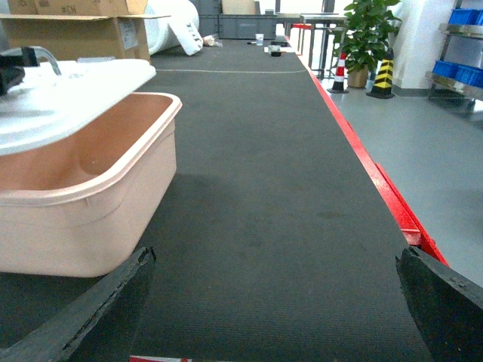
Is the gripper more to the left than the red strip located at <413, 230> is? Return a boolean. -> True
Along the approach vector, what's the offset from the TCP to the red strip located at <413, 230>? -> 0.285 meters
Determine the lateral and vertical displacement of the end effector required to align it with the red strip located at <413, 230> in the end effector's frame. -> 0.237 meters right, then 0.213 meters down
